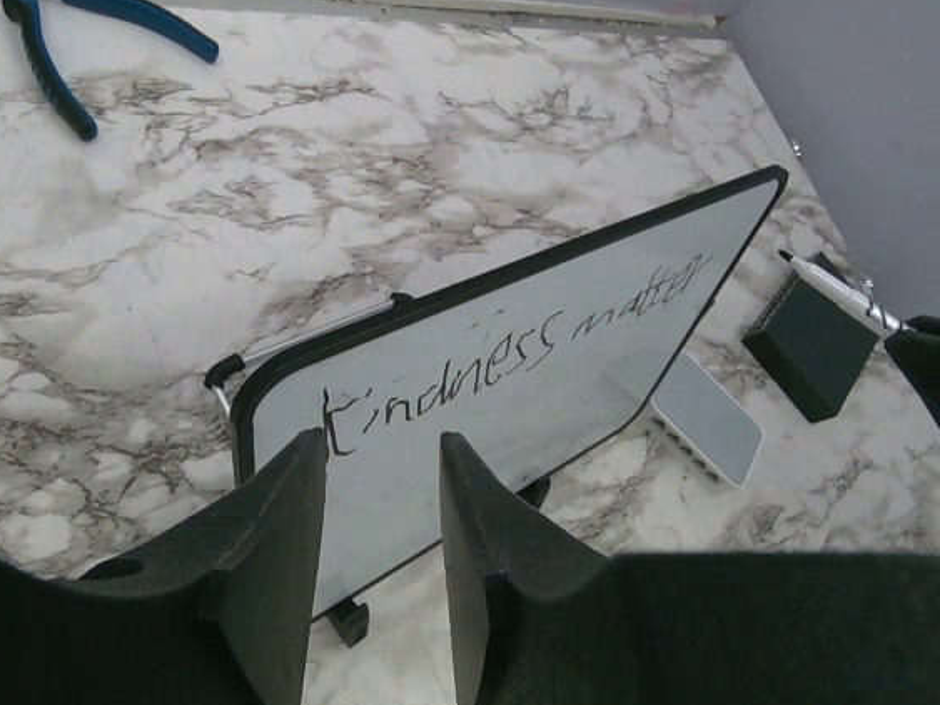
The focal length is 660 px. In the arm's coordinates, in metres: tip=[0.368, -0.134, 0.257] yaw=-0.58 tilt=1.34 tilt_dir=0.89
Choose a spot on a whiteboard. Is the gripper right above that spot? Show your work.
Whiteboard: pixel (536, 356)
Going straight down, the gripper lands at: (224, 578)
Offset right in the picture ≈ 0.101 m
Offset up in the picture ≈ 0.079 m
Picture right, in the arm's axes = (cos(yaw), sin(yaw)) = (cos(-0.58), sin(-0.58)) = (0.836, -0.548)
Picture up, in the arm's axes = (-sin(yaw), cos(yaw)) = (0.548, 0.836)
Move = offset right * picture right + offset up * picture up = 0.101 * (0.836, -0.548) + 0.079 * (0.548, 0.836) = (0.128, 0.011) m
Goal = tip + move = (0.368, -0.134) + (0.128, 0.011) = (0.496, -0.123) m
Distance to move = sqrt(0.128^2 + 0.011^2) = 0.128 m
Lined up (within 0.02 m)? 0.128 >= 0.02, so no
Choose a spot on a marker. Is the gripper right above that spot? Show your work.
Marker: pixel (860, 306)
Going straight down, the gripper lands at: (224, 578)
Offset right in the picture ≈ 0.235 m
Offset up in the picture ≈ 0.101 m
Picture right, in the arm's axes = (cos(yaw), sin(yaw)) = (cos(-0.58), sin(-0.58)) = (0.836, -0.548)
Picture up, in the arm's axes = (-sin(yaw), cos(yaw)) = (0.548, 0.836)
Move = offset right * picture right + offset up * picture up = 0.235 * (0.836, -0.548) + 0.101 * (0.548, 0.836) = (0.252, -0.044) m
Goal = tip + move = (0.368, -0.134) + (0.252, -0.044) = (0.620, -0.178) m
Distance to move = sqrt(0.252^2 + (-0.044)^2) = 0.256 m
Lined up (within 0.02 m)? 0.256 >= 0.02, so no
